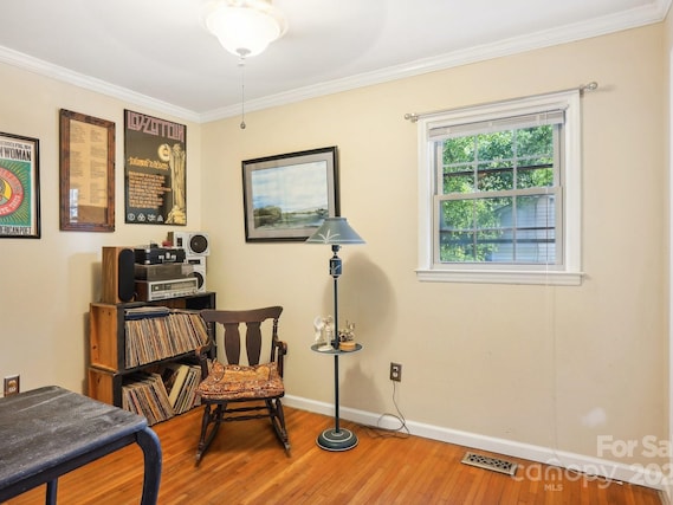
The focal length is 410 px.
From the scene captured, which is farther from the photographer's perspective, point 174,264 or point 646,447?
point 174,264

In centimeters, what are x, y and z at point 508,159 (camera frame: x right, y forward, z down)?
(106, 254, -58)

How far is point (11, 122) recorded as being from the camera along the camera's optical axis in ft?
8.42

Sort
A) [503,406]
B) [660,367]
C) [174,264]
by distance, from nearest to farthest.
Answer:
[660,367] < [503,406] < [174,264]

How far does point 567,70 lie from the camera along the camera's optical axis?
2.29m

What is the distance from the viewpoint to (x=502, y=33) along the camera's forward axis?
2334mm

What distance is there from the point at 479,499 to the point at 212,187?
3085 millimetres

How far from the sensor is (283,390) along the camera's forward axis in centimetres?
254

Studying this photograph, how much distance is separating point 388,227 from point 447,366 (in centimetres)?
99

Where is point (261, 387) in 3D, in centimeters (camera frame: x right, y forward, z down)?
(-45, 250, 82)

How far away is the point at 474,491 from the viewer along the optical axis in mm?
2110

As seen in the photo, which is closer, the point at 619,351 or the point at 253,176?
the point at 619,351

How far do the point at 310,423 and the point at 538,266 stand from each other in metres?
1.88

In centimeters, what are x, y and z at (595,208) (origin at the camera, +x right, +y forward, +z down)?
(141, 222, -24)

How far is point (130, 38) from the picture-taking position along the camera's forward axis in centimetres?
237

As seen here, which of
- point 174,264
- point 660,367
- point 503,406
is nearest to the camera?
point 660,367

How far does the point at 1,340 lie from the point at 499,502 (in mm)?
2969

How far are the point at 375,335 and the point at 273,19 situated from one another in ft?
6.61

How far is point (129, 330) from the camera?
9.38 ft

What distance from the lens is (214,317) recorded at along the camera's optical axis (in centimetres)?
282

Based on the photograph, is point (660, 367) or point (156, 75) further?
point (156, 75)

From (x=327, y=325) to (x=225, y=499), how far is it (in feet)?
3.72

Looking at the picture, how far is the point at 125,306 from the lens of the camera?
2.84 meters
